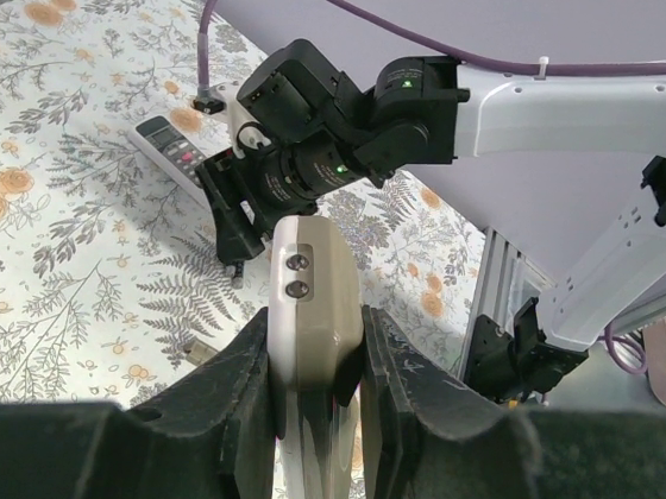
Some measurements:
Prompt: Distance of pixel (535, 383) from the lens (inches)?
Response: around 23.5 in

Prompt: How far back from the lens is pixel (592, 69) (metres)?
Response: around 0.366 m

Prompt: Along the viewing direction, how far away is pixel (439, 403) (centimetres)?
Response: around 7.9 cm

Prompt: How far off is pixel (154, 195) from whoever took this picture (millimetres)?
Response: around 555 mm

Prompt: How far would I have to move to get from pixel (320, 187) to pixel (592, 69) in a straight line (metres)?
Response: around 0.224 m

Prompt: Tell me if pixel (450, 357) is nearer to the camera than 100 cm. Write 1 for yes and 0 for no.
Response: 1

